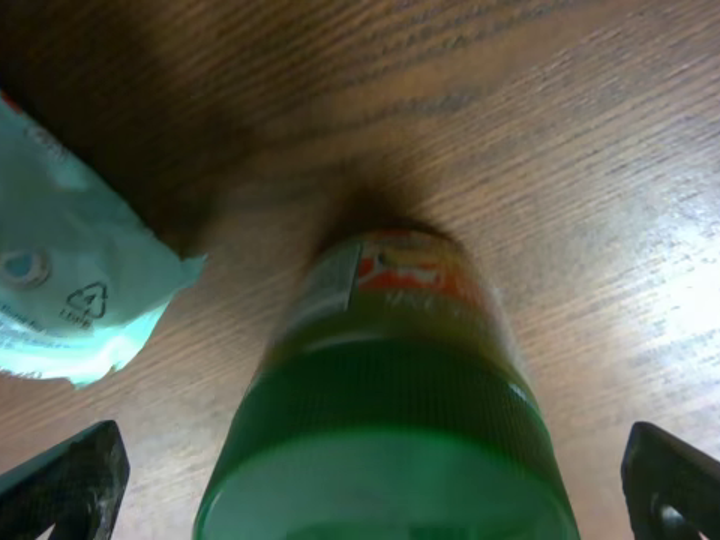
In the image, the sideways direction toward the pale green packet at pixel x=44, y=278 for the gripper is left.
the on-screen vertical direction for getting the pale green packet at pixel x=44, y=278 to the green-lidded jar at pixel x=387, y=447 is down
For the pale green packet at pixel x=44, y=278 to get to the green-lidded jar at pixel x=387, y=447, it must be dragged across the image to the right.
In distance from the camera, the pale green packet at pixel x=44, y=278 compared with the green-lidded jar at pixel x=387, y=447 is farther.
